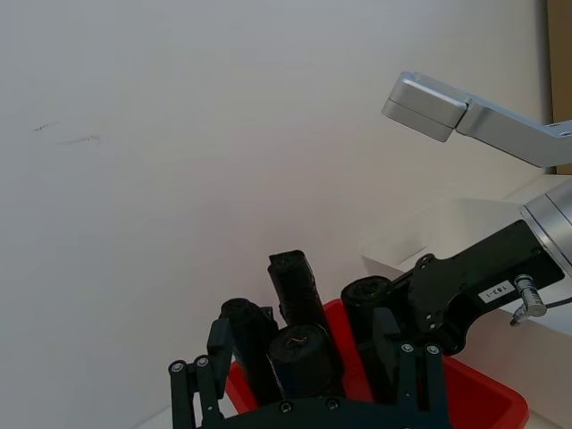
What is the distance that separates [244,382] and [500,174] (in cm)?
64.1

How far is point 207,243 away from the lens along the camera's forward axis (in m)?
0.46

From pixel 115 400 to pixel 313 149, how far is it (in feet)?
1.35

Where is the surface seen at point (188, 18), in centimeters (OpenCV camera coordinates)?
(-11.7, -22.6, 41.3)

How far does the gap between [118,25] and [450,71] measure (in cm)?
52.5

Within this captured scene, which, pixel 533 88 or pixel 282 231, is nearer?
pixel 282 231

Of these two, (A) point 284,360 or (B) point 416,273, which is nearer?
(A) point 284,360

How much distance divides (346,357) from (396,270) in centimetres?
13.7

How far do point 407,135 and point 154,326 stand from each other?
48.0 centimetres

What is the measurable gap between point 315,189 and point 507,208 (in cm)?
25.8

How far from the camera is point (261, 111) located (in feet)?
1.54

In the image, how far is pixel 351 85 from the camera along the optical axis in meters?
0.53

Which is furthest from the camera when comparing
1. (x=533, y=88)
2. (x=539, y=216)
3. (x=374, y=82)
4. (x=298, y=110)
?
(x=533, y=88)

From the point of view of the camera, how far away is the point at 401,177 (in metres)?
0.60

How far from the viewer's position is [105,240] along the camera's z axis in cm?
40.1

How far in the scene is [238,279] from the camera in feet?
1.58

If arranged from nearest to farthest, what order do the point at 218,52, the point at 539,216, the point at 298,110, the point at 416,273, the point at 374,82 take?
1. the point at 539,216
2. the point at 416,273
3. the point at 218,52
4. the point at 298,110
5. the point at 374,82

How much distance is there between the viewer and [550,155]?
192 mm

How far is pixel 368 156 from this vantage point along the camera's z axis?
0.56 m

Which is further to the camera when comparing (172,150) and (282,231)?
(282,231)

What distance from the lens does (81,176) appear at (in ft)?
1.26

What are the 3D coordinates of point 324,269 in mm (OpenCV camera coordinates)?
(58, 93, 547)

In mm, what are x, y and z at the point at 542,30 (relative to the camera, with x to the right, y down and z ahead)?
(521, -364, 713)
